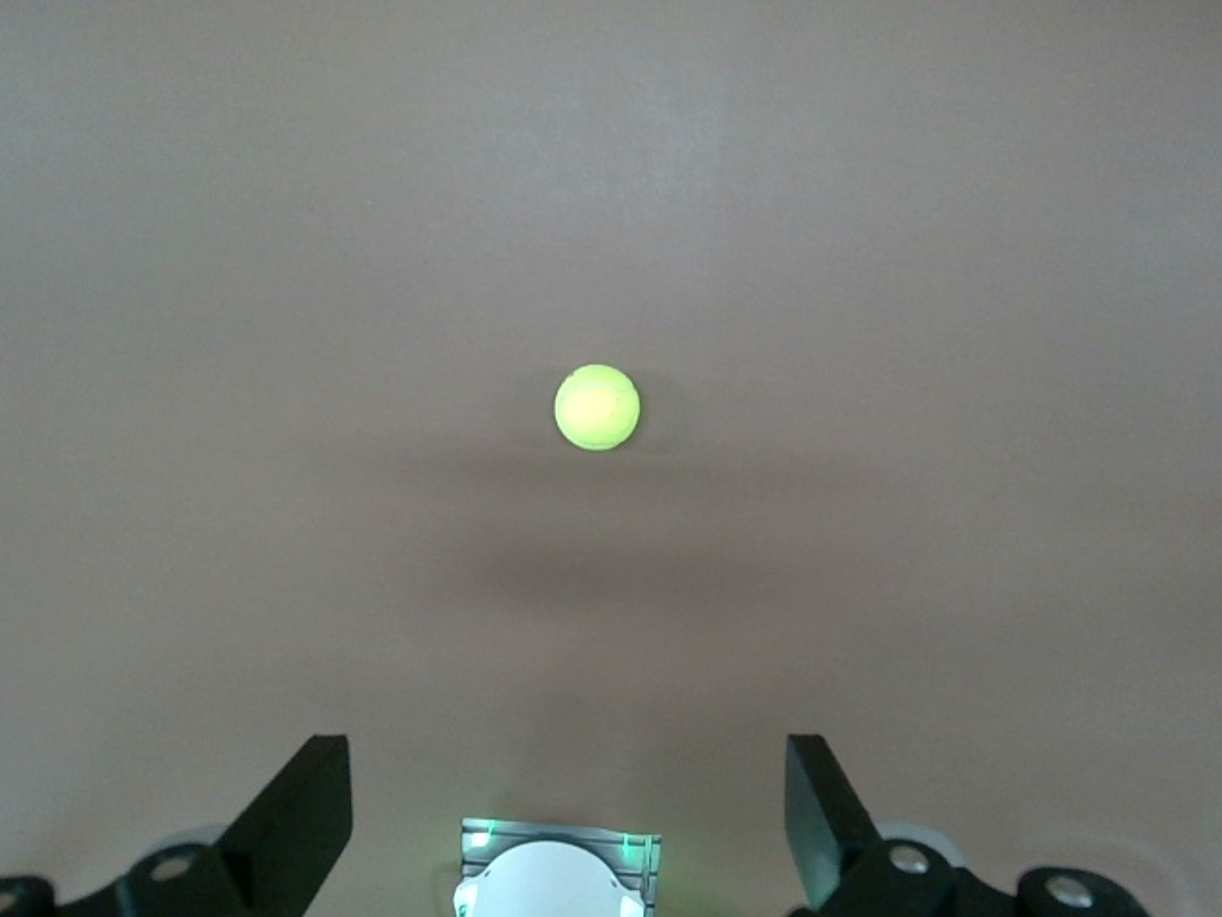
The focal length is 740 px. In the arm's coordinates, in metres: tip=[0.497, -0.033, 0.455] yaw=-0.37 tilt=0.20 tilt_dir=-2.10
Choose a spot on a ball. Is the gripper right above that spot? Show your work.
Ball: at (598, 409)
Going straight down, the gripper lands at: (620, 396)
Offset right in the image ≈ -0.017 m
Offset up in the image ≈ -0.010 m
Image right, in the arm's axes = (cos(yaw), sin(yaw)) = (cos(-0.37), sin(-0.37)) = (0.932, -0.362)
Image up, in the arm's axes = (-sin(yaw), cos(yaw)) = (0.362, 0.932)
Move = offset right × image right + offset up × image up = -0.017 × (0.932, -0.362) + (-0.010) × (0.362, 0.932) = (-0.019, -0.003) m
Target = tip + move = (0.497, -0.033) + (-0.019, -0.003) = (0.478, -0.036) m
Length of the move = √((-0.019)² + (-0.003)²) = 0.019 m
Lined up (within 0.02 m)? 0.019 < 0.02, so yes
